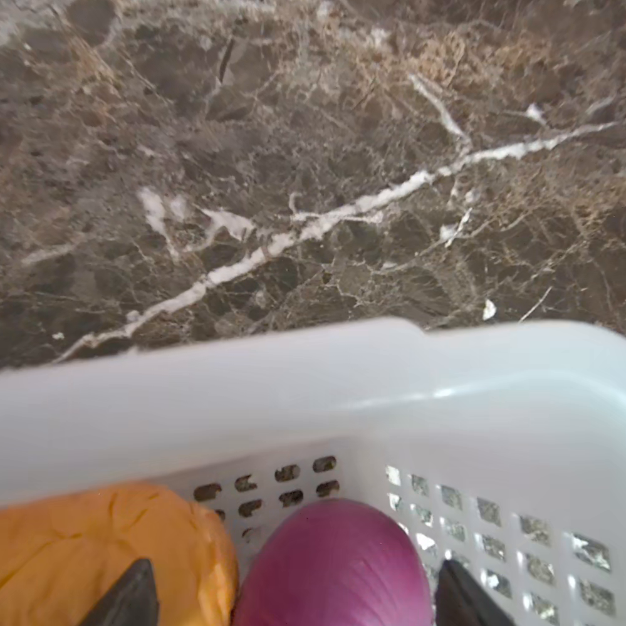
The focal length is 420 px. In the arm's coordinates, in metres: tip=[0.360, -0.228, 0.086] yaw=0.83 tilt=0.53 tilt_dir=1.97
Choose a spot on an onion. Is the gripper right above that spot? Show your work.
Onion: pixel (333, 618)
Where the gripper would land: (244, 483)
Error right in the image ≈ 0.015 m
Error up in the image ≈ -0.016 m
Image right, in the arm's axes = (cos(yaw), sin(yaw)) = (cos(0.83), sin(0.83)) = (0.675, 0.738)
Image up, in the arm's axes = (-sin(yaw), cos(yaw)) = (-0.738, 0.675)
Move = error right × image right + error up × image up = 0.015 × (0.675, 0.738) + (-0.016) × (-0.738, 0.675) = (0.022, 0.000) m
Target = tip + move = (0.360, -0.228) + (0.022, 0.000) = (0.382, -0.228) m
Distance to move = √(0.022² + 0.000²) = 0.022 m
Lined up (within 0.02 m)? 0.022 ≥ 0.02, so no
